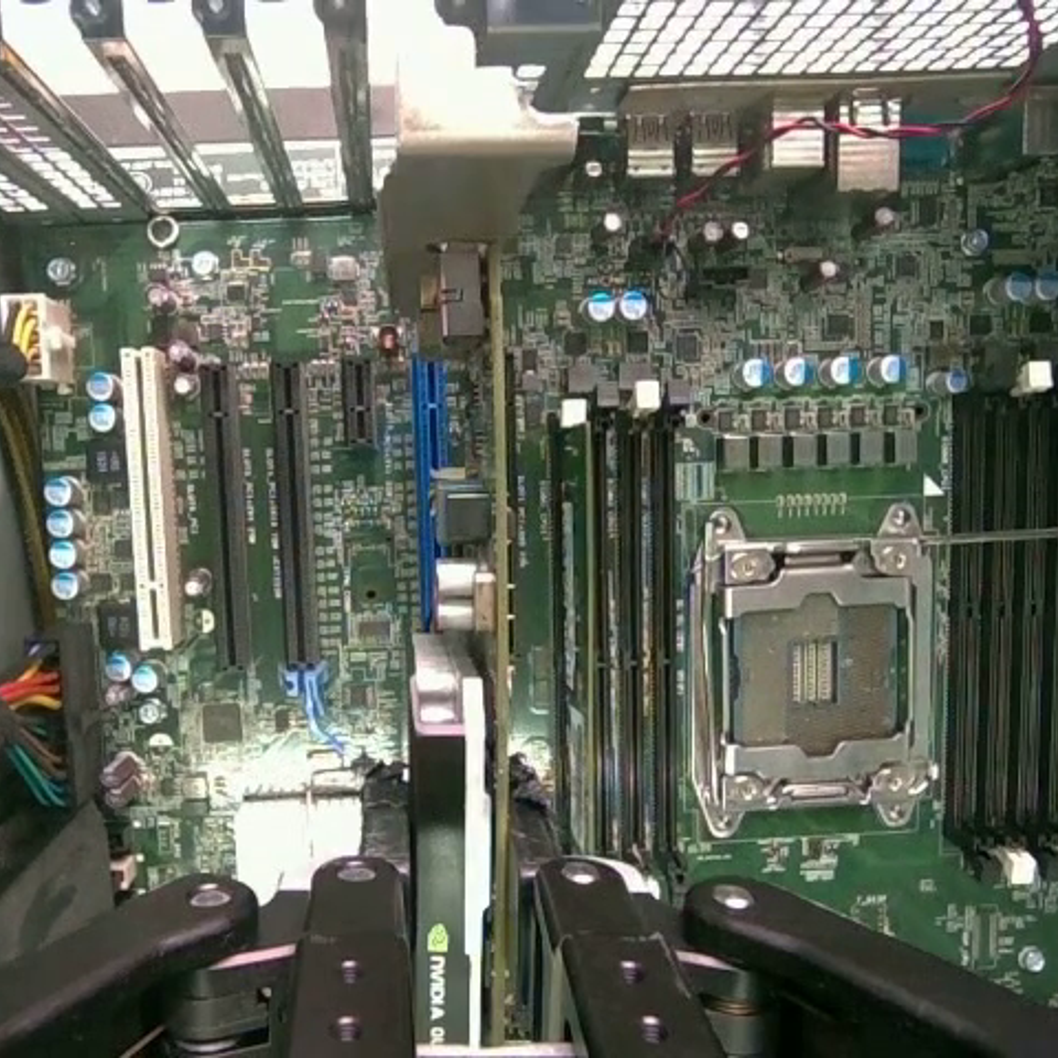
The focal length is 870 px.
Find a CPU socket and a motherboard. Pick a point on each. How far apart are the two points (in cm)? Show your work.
CPU socket: pixel (812, 644), depth ≈ 26.6 cm
Motherboard: pixel (801, 413), depth ≈ 26.0 cm
Offset across the image ≈ 7.1 cm
Depth offset = 26.6 − 26.0 = 0.6 cm
Straight-line distance = √(offset across the image² + depth offset²) = √(7.1² + 0.6²) = 7.1 cm
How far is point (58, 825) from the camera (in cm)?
22.4
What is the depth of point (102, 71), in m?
0.157
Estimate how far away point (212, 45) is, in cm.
14.9
